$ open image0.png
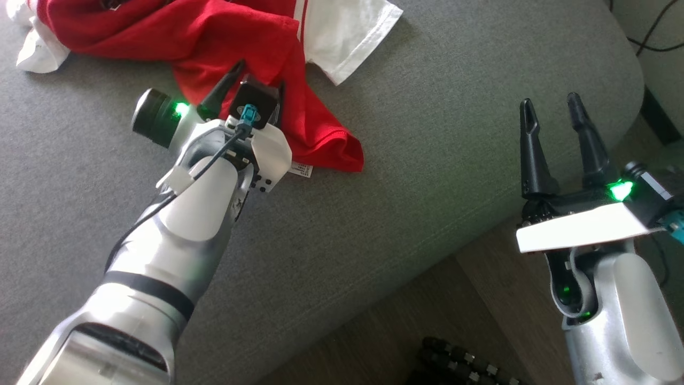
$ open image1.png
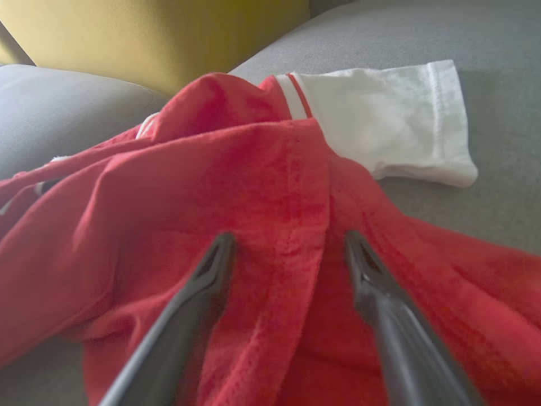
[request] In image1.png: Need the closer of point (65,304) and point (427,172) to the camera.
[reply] point (65,304)
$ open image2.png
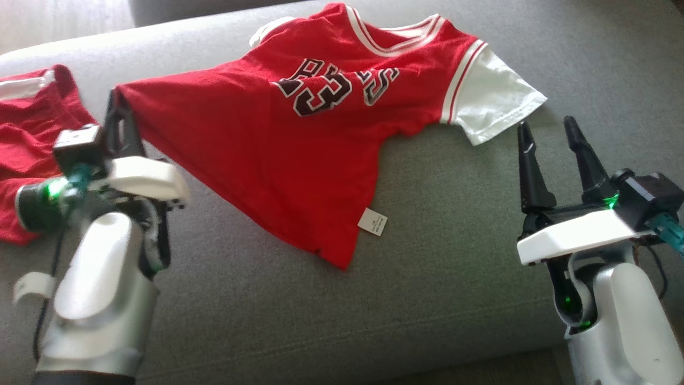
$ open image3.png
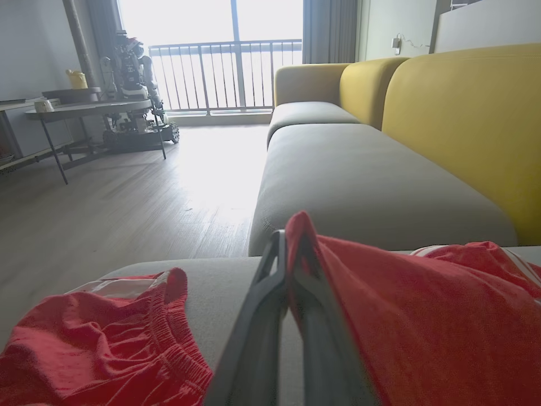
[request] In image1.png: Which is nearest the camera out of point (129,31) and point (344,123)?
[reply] point (344,123)
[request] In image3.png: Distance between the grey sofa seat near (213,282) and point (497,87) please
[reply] around 30.7 inches
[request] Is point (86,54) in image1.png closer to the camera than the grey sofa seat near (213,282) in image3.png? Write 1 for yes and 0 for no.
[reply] 0
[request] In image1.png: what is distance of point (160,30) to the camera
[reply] around 15.9 inches
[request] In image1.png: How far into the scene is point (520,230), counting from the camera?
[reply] around 4.7 inches
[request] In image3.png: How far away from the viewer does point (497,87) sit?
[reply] around 24.5 inches
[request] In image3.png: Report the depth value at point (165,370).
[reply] around 9.1 inches
